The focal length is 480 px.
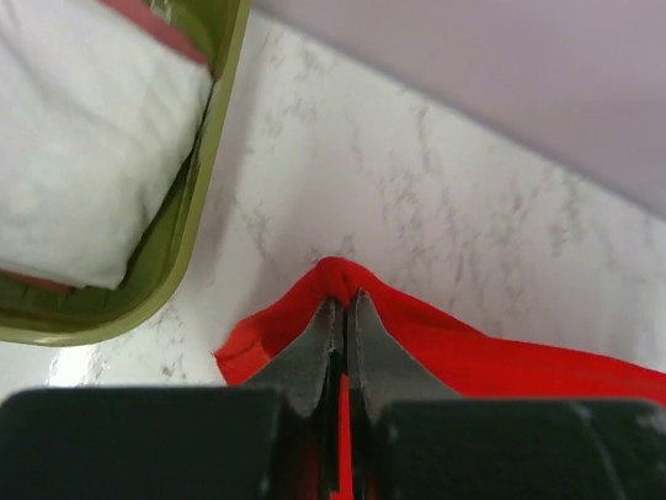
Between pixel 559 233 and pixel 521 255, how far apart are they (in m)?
0.081

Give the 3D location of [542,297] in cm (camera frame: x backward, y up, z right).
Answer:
(-65.1, -6.5, 28.8)

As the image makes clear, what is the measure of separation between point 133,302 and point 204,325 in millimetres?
75

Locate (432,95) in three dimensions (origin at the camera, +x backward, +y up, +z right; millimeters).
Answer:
(-641, 208, 134)

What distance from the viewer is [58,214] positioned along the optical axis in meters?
0.388

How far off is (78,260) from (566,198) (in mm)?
635

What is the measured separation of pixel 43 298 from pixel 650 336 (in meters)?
0.792

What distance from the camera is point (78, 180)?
39.0cm

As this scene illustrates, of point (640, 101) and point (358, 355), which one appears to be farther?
point (640, 101)

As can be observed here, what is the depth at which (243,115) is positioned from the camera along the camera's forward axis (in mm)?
551

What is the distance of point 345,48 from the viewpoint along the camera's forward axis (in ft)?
1.985

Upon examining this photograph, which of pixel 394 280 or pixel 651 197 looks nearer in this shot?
pixel 394 280

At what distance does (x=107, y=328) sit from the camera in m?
0.316

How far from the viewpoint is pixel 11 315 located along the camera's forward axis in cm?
42.5

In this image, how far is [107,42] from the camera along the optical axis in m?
0.409

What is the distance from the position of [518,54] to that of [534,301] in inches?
12.55

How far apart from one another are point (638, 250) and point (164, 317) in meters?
0.693

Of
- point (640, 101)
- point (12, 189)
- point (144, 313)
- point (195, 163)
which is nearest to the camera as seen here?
point (144, 313)

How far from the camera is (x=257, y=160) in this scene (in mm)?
548

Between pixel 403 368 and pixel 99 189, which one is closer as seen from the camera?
pixel 403 368

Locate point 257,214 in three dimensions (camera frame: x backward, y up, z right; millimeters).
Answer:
(-538, 39, -83)

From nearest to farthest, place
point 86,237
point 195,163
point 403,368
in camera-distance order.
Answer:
point 403,368 → point 86,237 → point 195,163

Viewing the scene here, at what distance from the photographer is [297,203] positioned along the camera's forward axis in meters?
0.556
